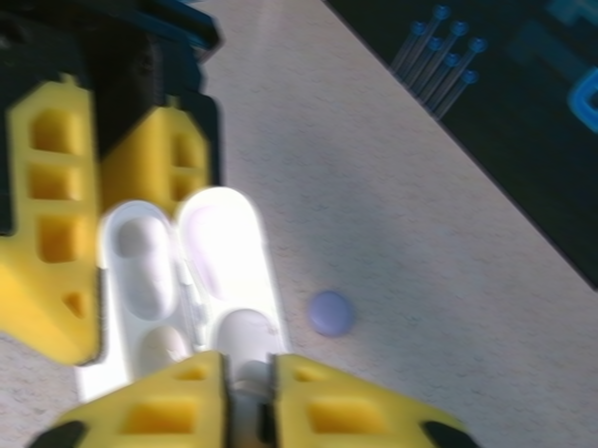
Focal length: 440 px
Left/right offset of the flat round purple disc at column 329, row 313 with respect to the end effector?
Right by 8.7 cm.
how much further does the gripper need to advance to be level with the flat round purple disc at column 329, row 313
29.5 cm.
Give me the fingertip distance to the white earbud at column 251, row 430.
1.3 cm.
